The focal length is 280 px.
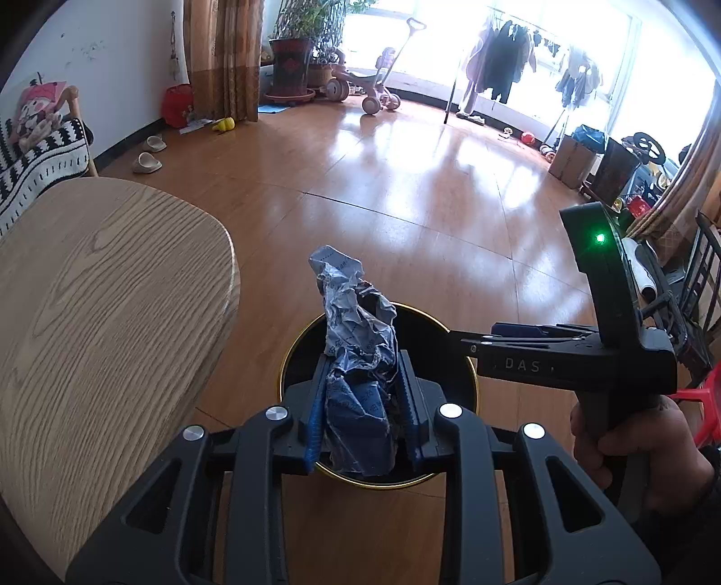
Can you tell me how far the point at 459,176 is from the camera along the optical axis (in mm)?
1296

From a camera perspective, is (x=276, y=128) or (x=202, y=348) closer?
(x=202, y=348)

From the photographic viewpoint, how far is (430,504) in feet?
1.32

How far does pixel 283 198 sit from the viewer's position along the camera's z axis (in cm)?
95.0

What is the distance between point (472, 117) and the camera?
2314 mm

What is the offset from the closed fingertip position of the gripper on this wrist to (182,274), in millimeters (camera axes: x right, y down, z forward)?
(-105, -45, 7)

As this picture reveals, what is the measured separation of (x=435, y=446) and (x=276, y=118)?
2.05 m

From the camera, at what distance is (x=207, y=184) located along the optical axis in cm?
97.1

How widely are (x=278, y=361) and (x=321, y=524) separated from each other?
35.5cm

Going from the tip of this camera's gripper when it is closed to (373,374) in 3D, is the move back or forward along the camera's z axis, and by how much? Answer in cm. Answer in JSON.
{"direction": "back", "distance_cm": 2.7}

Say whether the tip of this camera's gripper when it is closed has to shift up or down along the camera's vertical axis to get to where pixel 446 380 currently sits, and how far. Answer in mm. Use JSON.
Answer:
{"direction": "down", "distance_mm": 93}

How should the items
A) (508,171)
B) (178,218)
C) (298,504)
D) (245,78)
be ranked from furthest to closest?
(508,171), (245,78), (298,504), (178,218)

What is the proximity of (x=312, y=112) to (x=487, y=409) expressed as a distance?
2.10 metres

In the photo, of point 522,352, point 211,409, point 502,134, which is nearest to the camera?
point 522,352

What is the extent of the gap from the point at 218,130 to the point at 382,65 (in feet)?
4.25

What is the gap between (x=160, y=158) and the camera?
3.692 ft

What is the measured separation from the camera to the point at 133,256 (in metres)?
0.14

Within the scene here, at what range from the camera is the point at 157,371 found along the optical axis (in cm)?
10.1

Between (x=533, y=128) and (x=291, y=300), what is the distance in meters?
3.17

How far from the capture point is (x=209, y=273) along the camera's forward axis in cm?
14.1

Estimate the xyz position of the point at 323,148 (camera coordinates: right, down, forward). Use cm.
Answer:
(-19.6, -73.4, 127.7)

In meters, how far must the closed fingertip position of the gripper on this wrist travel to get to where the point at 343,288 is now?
0.04

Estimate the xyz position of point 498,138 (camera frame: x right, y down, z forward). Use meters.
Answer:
(1.299, -1.459, 2.112)

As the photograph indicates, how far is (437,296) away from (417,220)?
1.144ft

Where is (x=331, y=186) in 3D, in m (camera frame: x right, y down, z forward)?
(-0.119, -0.418, 1.035)

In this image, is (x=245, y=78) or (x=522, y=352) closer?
(x=522, y=352)

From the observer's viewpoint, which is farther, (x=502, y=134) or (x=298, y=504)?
(x=502, y=134)
